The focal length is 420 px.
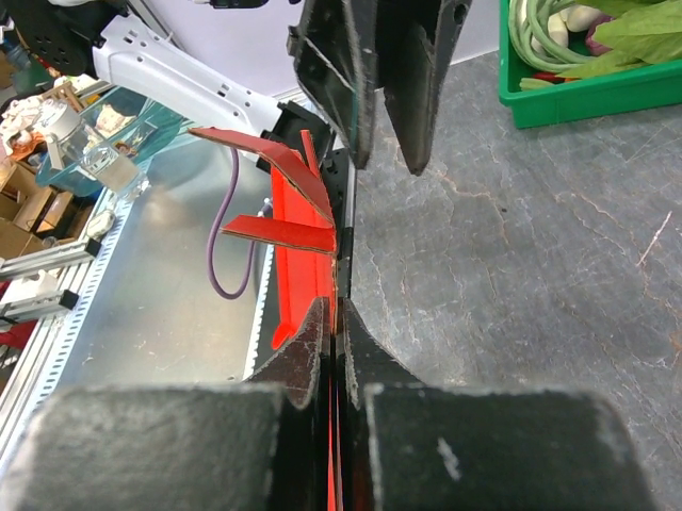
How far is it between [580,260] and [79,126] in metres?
0.78

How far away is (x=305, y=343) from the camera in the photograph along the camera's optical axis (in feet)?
0.33

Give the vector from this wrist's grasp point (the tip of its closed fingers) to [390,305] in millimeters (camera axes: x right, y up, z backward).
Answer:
(60, -37, -318)

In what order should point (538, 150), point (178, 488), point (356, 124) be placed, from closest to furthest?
point (178, 488)
point (356, 124)
point (538, 150)

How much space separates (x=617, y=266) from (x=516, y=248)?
0.305 ft

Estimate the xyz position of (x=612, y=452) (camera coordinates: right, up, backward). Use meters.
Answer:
(0.020, -0.015, -0.031)

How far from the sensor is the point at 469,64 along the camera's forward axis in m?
0.63

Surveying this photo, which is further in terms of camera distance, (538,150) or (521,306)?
(538,150)

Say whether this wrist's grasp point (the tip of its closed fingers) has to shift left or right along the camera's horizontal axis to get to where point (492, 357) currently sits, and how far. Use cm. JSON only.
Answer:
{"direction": "right", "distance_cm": 14.8}

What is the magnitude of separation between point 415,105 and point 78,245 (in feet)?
2.48

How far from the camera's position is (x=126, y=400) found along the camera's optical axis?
3.4cm

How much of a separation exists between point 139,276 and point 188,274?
0.11 metres

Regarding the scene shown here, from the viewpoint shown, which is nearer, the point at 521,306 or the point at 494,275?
the point at 521,306

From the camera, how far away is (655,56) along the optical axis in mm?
418

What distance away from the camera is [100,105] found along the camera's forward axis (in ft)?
3.31

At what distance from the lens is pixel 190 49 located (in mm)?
743

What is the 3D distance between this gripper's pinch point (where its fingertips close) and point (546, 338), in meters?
0.31

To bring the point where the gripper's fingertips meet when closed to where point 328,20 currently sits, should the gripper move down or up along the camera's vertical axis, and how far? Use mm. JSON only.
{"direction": "up", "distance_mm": 140}

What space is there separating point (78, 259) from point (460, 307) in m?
0.69

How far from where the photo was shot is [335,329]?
11.5 cm

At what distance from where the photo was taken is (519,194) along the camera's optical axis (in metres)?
0.48

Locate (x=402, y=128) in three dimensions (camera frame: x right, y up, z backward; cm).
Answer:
(3.4, 6.9, -22.3)

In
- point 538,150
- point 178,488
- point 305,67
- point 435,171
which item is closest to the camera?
point 178,488

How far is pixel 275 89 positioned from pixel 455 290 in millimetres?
563

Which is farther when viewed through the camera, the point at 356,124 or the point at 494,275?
the point at 494,275

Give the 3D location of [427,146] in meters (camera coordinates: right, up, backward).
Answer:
(0.044, 0.055, -0.208)

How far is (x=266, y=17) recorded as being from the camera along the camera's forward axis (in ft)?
2.25
